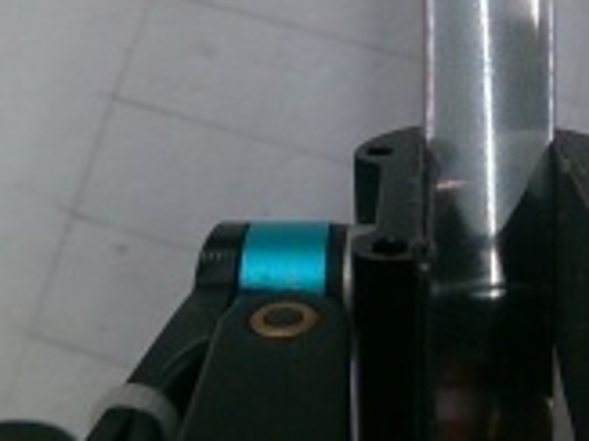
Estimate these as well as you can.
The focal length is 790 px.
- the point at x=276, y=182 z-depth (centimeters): 12.7
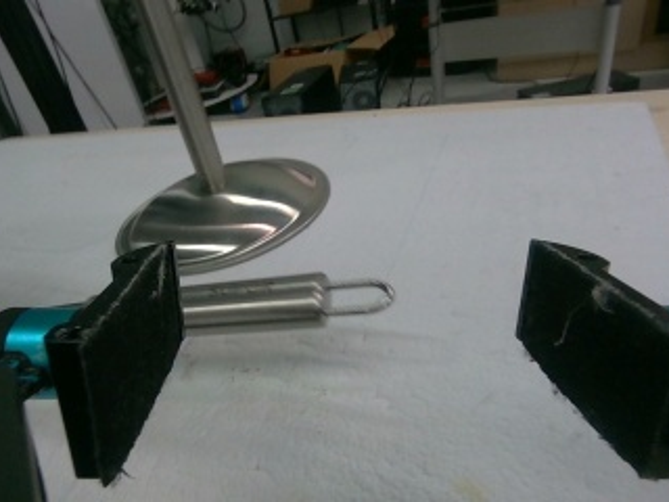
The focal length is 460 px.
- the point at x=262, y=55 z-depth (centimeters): 264.9
